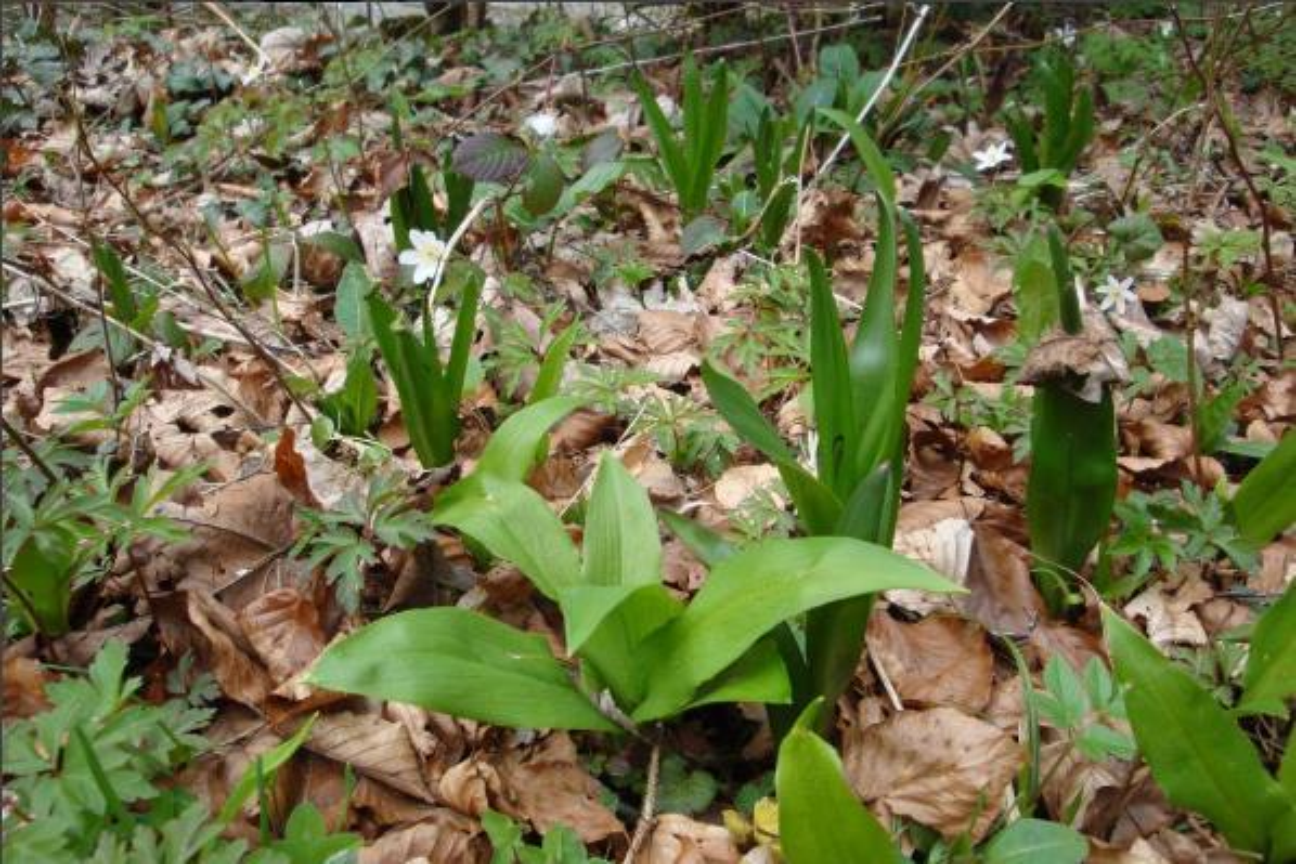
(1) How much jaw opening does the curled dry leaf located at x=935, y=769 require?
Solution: 47 mm
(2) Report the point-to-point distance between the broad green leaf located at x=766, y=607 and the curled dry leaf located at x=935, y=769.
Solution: 116 mm
